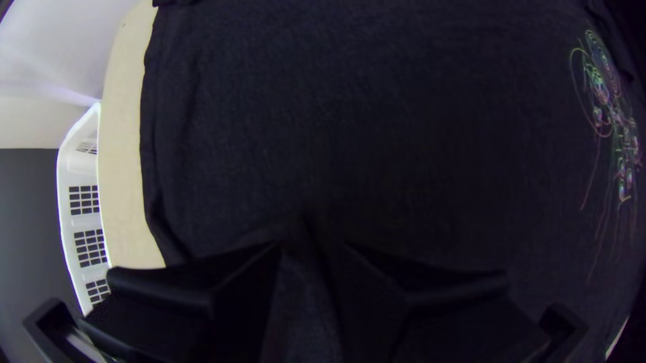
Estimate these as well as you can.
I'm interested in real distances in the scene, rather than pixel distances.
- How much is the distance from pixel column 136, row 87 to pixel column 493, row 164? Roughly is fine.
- approx. 30 centimetres
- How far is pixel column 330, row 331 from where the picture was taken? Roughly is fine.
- approx. 12 centimetres
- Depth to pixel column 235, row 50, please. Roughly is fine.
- approx. 13 centimetres
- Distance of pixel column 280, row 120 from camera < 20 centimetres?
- yes
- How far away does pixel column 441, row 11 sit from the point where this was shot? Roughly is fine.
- approx. 9 centimetres
